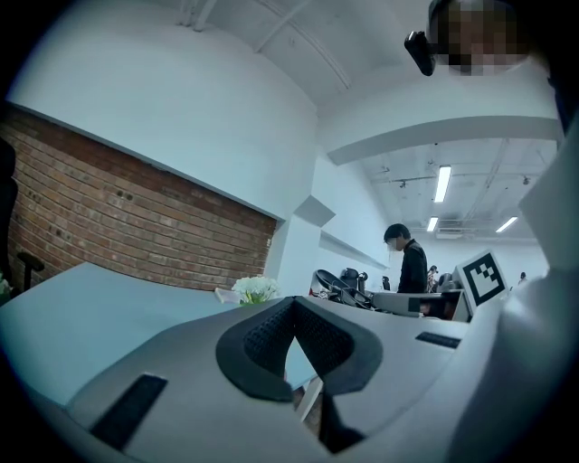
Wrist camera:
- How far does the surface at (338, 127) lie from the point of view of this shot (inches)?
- Its depth is about 45.6in.
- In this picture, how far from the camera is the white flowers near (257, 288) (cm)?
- I'd estimate 42.6cm.
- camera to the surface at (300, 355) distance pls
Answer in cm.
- Roughly 43.6cm.
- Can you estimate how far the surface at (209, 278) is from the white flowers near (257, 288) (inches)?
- roughly 24.5in
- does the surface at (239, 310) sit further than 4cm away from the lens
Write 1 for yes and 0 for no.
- 1
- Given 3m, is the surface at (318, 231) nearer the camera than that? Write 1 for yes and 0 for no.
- 1
